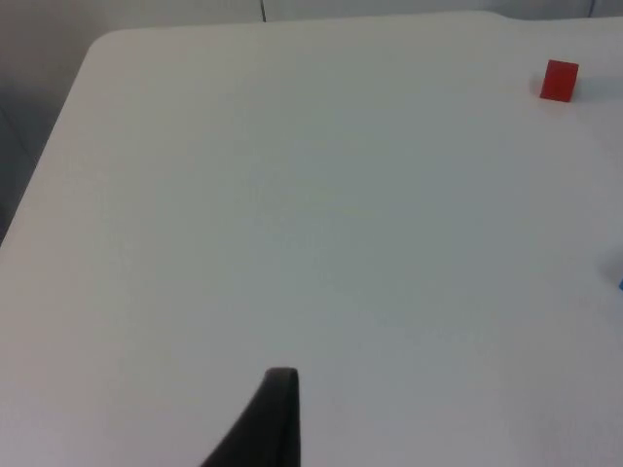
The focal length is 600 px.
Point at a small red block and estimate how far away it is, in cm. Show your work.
Pixel: (561, 75)
Edge pixels: (545, 77), (574, 84)
Apparent size = √((574 - 545)² + (84 - 77)²) = 30 px
Real size ≈ 2.9 cm
Distance from the camera = focal length × real size / apparent size = 600 × 2.9 / 30 = 58.0 cm
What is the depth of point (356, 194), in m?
0.544
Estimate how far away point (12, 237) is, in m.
0.535
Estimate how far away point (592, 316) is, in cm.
45.1
